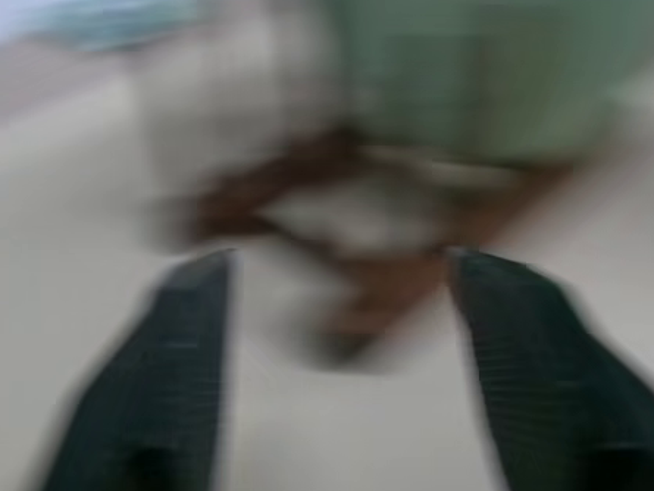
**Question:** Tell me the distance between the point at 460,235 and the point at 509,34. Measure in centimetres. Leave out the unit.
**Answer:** 7.4

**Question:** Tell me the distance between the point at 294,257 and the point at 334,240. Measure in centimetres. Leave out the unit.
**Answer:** 1.8

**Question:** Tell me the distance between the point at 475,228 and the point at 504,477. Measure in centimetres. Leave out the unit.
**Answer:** 14.8

